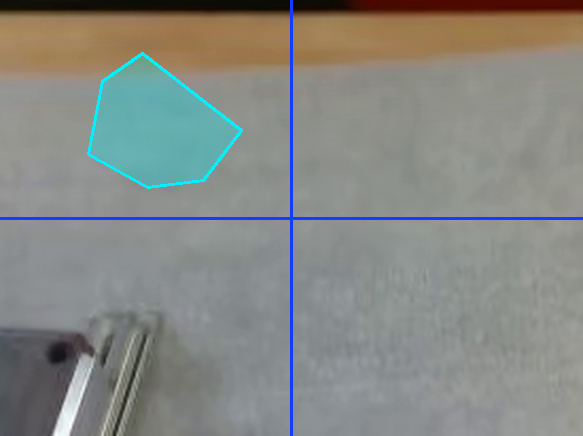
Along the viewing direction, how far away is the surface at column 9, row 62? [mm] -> Close to 721 millimetres.
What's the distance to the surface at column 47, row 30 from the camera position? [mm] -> Roughly 736 millimetres from the viewpoint.
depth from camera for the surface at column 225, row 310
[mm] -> About 588 millimetres from the camera.
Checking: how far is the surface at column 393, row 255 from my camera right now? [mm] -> Around 597 millimetres.
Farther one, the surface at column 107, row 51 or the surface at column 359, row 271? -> It's the surface at column 107, row 51.
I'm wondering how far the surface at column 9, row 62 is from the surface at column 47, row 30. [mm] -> Just about 30 millimetres.
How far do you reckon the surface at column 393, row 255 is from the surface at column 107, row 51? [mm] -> Roughly 217 millimetres in a straight line.
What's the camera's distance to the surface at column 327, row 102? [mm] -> Depth: 668 millimetres.
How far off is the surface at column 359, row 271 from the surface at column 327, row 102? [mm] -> approx 114 millimetres
